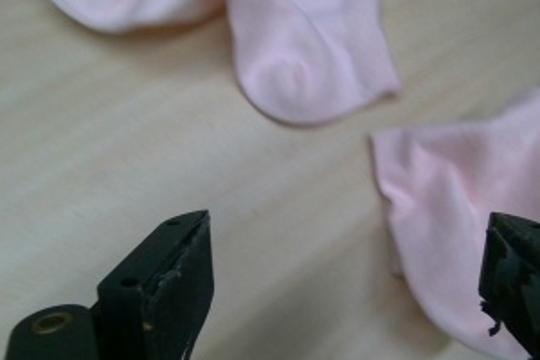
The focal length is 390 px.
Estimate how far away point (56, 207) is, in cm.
14.6
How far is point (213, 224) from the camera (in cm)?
15.5
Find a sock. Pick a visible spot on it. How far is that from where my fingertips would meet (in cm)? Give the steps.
Where the fingertips would meet: at (346, 242), depth ≈ 11.4 cm
Sock: at (312, 54), depth ≈ 19.0 cm
Forward = object depth − fingertip depth = 19.0 − 11.4 = 7.6 cm
Right of the fingertips ≈ -1.0 cm
Down from the fingertips ≈ -8.6 cm
Straight-line distance = √(forward² + right² + down²) = √(7.6² + (-1.0)² + (-8.6)²) = 11.5 cm
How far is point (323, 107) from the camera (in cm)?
18.2
